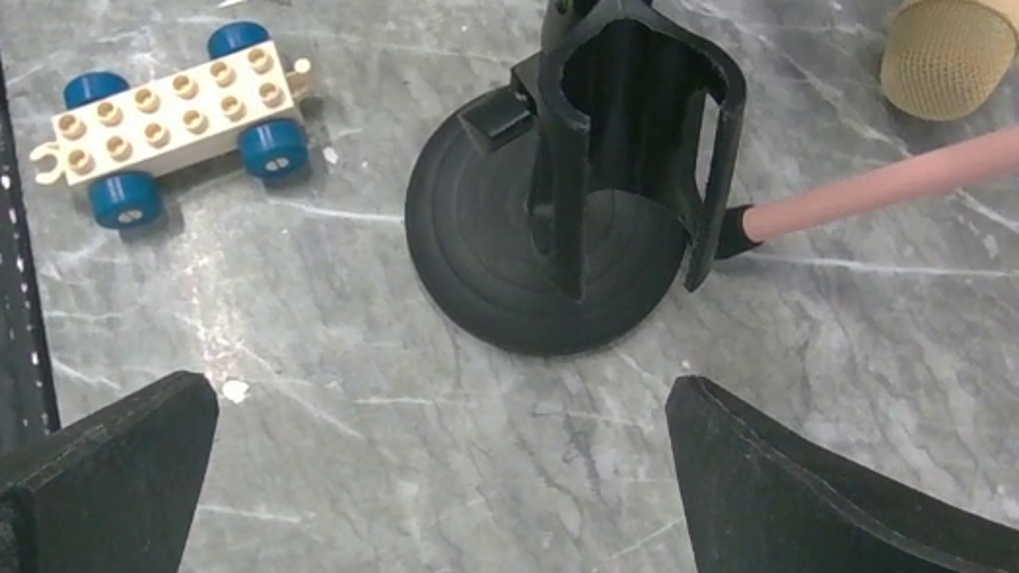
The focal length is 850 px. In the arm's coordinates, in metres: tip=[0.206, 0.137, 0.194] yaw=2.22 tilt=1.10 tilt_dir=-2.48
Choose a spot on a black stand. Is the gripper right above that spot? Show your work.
Black stand: pixel (510, 255)
Going straight down, the gripper lands at: (470, 447)
Error right in the image: about 0.017 m
Error up in the image: about 0.077 m
Image right, in the arm's axes = (cos(yaw), sin(yaw)) = (cos(2.22), sin(2.22)) = (-0.605, 0.797)
Image up, in the arm's axes = (-sin(yaw), cos(yaw)) = (-0.797, -0.605)
Move = error right * image right + error up * image up = 0.017 * (-0.605, 0.797) + 0.077 * (-0.797, -0.605) = (-0.072, -0.033) m
New position = tip + move = (0.206, 0.137) + (-0.072, -0.033) = (0.134, 0.104) m
Distance to move = sqrt((-0.072)^2 + (-0.033)^2) = 0.079 m
Lined up (within 0.02 m)? 0.079 >= 0.02, so no
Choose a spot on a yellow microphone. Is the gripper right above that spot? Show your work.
Yellow microphone: pixel (957, 22)
Going straight down, the gripper lands at: (470, 447)
Error right in the image: about 0.187 m
Error up in the image: about 0.156 m
Image right, in the arm's axes = (cos(yaw), sin(yaw)) = (cos(2.22), sin(2.22)) = (-0.605, 0.797)
Image up, in the arm's axes = (-sin(yaw), cos(yaw)) = (-0.797, -0.605)
Move = error right * image right + error up * image up = 0.187 * (-0.605, 0.797) + 0.156 * (-0.797, -0.605) = (-0.237, 0.055) m
New position = tip + move = (0.206, 0.137) + (-0.237, 0.055) = (-0.031, 0.192) m
Distance to move = sqrt((-0.237)^2 + 0.055^2) = 0.243 m
Lined up (within 0.02 m)? 0.243 >= 0.02, so no
